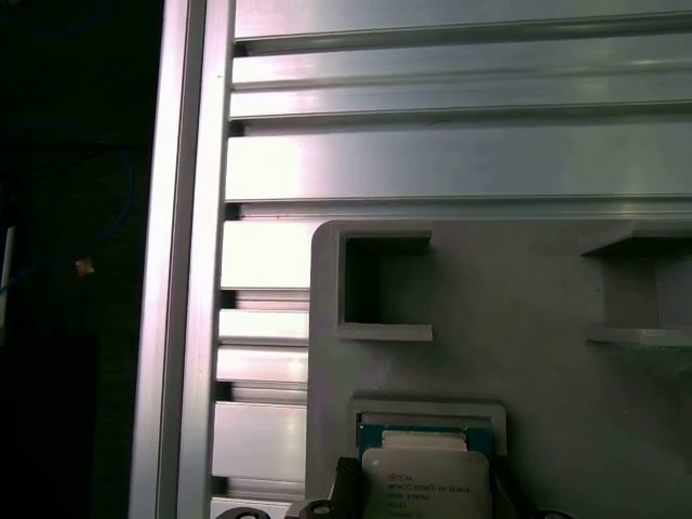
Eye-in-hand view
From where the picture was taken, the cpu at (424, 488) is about 13.6 cm away.
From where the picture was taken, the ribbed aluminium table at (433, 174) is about 17.9 cm away.
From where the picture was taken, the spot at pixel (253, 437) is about 17.3 cm away.
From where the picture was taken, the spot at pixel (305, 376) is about 18.0 cm away.
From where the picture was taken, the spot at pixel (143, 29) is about 117.7 cm away.
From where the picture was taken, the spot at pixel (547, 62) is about 18.1 cm away.
